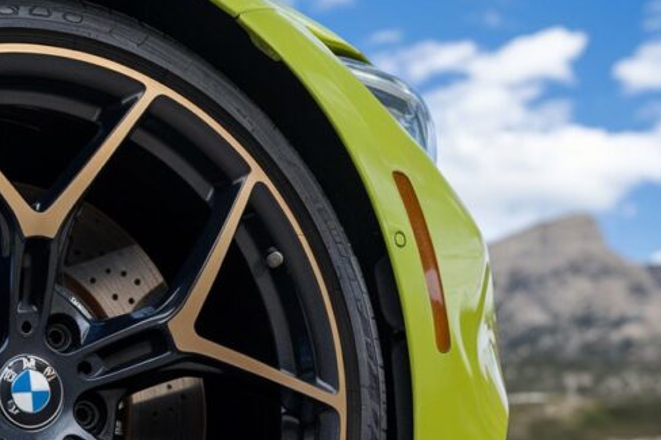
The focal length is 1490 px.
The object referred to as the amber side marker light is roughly 0.5 ft long.
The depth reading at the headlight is 4.4 ft.
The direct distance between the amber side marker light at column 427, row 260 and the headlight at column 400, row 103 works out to 0.6 ft.
